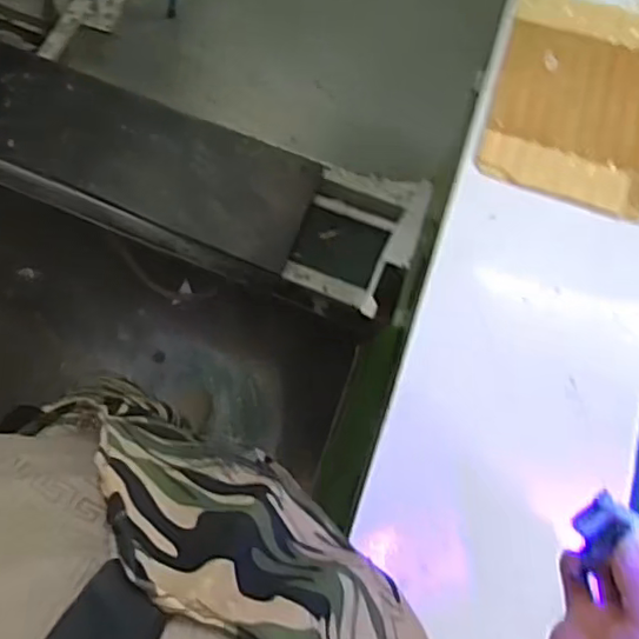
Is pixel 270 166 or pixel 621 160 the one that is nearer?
pixel 621 160

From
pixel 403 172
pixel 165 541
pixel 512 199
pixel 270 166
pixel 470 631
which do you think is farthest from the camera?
pixel 403 172

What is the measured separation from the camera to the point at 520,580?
0.753m

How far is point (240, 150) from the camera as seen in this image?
4.253ft

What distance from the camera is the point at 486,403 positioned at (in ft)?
2.577

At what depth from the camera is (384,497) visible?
2.473ft

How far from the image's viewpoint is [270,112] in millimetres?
1891

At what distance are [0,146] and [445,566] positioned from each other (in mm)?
1077

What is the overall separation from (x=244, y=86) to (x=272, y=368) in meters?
0.895

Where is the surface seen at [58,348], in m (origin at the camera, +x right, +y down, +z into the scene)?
(-0.612, 0.069, 1.494)

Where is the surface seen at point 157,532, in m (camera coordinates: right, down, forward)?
(-0.065, 0.080, 0.266)

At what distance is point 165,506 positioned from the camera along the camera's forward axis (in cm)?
29.2

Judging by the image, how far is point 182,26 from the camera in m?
1.720

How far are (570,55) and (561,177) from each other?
171mm

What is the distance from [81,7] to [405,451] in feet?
4.872

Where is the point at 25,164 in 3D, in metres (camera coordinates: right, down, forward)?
(-0.618, -0.325, 1.279)

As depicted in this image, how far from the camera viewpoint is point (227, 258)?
1.380 m

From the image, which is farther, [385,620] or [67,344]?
[67,344]

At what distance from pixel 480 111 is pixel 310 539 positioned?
65.6 centimetres

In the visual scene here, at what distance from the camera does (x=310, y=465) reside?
56.21 inches

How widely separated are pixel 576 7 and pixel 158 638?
93.8cm

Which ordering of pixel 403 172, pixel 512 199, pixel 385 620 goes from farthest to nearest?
pixel 403 172
pixel 512 199
pixel 385 620

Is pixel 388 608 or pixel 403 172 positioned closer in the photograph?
pixel 388 608
